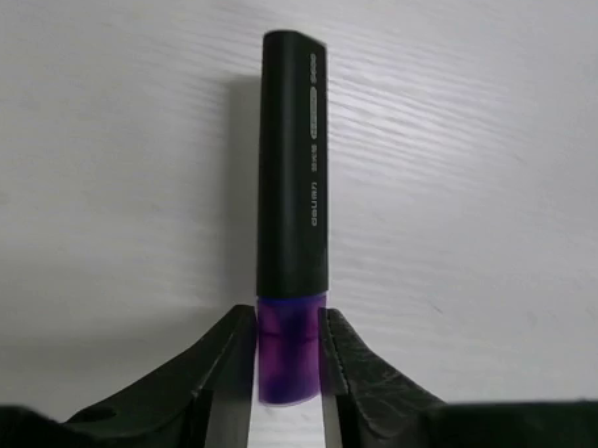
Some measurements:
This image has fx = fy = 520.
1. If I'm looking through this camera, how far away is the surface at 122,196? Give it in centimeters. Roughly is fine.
about 17 centimeters
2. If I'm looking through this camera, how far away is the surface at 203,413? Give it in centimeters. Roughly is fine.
about 8 centimeters
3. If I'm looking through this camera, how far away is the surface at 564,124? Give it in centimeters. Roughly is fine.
about 21 centimeters
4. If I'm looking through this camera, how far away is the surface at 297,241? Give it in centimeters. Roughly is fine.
about 14 centimeters
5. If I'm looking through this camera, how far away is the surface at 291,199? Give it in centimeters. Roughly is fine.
about 14 centimeters
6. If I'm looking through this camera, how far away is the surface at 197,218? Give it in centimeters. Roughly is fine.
about 17 centimeters
